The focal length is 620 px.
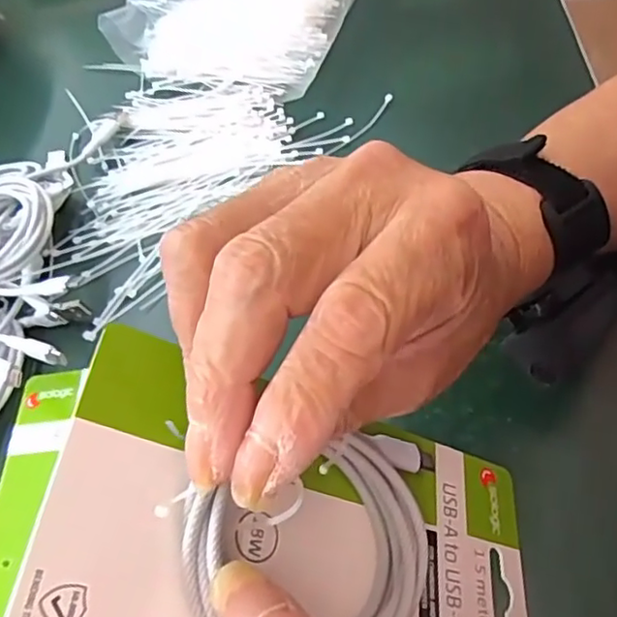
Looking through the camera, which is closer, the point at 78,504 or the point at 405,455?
the point at 78,504

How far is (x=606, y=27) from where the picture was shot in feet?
5.238

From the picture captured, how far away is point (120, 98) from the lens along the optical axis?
47.0 centimetres

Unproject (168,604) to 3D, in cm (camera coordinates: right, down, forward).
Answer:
(-3.7, 7.8, 17.3)

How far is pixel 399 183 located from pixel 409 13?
14.74 inches

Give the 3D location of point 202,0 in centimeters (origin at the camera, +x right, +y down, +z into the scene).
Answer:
(-8.6, -25.3, 50.1)

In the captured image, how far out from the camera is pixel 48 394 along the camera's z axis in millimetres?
343

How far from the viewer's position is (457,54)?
17.90 inches

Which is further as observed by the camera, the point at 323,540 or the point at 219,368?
the point at 323,540

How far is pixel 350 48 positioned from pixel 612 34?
151.3 centimetres

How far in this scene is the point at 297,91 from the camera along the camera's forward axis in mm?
432

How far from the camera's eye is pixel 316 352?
0.477 feet

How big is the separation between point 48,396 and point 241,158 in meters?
0.189

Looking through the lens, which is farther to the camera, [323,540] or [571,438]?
[571,438]

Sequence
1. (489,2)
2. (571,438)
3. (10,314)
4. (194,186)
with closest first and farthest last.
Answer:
(571,438)
(10,314)
(194,186)
(489,2)

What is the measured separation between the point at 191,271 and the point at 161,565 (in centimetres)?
8.0

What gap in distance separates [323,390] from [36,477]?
232mm

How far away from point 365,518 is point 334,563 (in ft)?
0.059

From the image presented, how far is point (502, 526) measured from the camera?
255 millimetres

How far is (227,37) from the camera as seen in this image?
1.554 feet

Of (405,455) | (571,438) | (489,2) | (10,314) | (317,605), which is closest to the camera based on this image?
(317,605)

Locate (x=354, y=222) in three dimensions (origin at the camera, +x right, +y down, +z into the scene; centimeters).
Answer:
(1.2, -2.3, 16.1)

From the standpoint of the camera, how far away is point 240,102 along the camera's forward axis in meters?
0.442
